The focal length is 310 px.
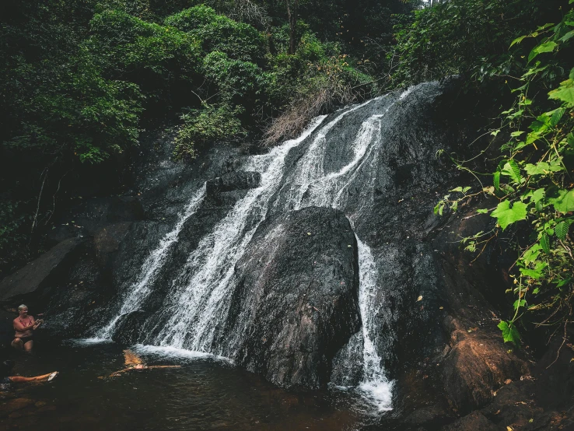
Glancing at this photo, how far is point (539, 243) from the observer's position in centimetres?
236

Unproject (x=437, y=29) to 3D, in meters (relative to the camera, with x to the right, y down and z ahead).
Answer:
(2.66, -3.28, 5.52)

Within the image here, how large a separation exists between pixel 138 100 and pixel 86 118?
3.75m

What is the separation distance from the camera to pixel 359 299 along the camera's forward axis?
5758 millimetres

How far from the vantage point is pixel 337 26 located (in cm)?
1933

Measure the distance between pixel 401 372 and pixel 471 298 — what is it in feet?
5.34

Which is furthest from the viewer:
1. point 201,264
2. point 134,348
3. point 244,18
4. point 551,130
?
point 244,18

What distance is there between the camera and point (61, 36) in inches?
404

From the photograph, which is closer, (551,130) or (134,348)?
(551,130)

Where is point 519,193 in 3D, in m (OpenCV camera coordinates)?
(2.05, -0.19, 2.74)

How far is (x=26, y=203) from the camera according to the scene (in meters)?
8.58

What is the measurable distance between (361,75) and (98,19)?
11.4m

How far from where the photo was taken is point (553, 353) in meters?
3.37

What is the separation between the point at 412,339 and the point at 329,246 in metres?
2.24

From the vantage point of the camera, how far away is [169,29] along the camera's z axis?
13492 mm

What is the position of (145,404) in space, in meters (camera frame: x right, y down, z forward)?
(-1.90, 2.54, 4.19)

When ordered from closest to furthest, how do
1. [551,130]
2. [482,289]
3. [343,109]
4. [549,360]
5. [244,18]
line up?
[551,130] < [549,360] < [482,289] < [343,109] < [244,18]

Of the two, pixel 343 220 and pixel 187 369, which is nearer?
pixel 187 369

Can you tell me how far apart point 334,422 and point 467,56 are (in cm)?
605

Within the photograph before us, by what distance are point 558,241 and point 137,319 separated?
7.29 meters

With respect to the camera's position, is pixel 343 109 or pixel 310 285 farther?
pixel 343 109

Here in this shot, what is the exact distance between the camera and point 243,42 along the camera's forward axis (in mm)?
14555

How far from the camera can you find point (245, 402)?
14.0 feet
